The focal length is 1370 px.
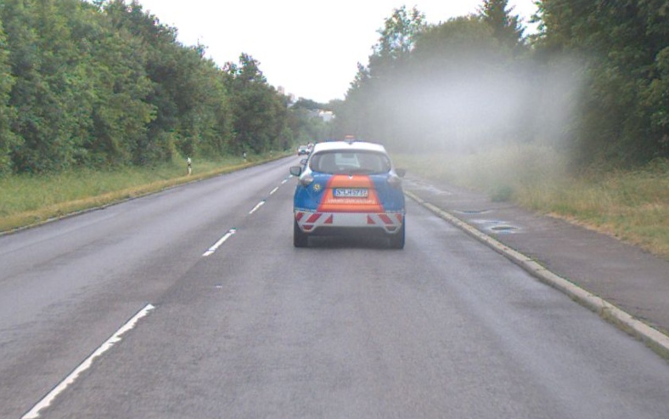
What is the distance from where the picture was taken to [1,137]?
4604 centimetres

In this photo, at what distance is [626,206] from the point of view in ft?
86.3

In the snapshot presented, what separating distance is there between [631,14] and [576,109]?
2778 mm

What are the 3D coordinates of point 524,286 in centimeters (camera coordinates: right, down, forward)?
(210, 81, 1519)

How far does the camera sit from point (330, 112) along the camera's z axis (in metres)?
19.7

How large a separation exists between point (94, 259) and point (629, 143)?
75.5ft

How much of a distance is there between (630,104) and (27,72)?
23.5m

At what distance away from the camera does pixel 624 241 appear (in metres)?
20.1

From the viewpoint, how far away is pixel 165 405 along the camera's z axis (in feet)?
26.2

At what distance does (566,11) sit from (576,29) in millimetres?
1286

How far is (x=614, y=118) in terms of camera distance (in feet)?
114

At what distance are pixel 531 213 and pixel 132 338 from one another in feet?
60.5

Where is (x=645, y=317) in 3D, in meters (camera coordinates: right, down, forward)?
(2.73, 0.90, 12.03)

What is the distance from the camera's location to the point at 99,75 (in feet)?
197

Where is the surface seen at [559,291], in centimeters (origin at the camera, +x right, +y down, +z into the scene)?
(241, 84, 1466)

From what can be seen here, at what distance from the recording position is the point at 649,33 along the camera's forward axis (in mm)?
33897

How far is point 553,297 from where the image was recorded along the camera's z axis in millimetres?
14164
